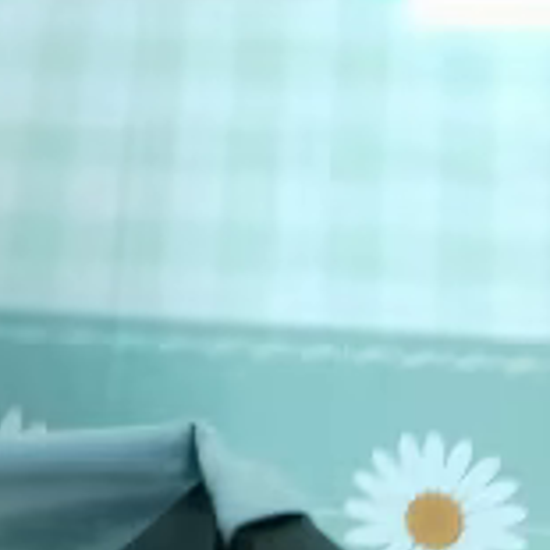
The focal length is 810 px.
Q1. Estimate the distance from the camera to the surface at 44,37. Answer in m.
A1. From where the picture was taken, the surface at 44,37 is about 0.674 metres away.

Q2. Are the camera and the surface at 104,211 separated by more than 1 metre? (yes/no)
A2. No.

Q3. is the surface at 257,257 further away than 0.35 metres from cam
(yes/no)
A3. Yes.

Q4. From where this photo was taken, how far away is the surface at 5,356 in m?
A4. From where the picture was taken, the surface at 5,356 is about 0.588 metres away.

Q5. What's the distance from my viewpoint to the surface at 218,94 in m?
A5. The surface at 218,94 lies at roughly 0.657 metres from the camera.

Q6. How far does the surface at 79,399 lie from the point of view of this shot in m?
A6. From the look of it, the surface at 79,399 is 0.579 metres from the camera.

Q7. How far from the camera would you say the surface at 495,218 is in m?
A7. In camera coordinates, the surface at 495,218 has a depth of 0.622 metres.

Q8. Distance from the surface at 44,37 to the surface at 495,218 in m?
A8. The straight-line distance between the surface at 495,218 and the surface at 44,37 is 0.389 metres.

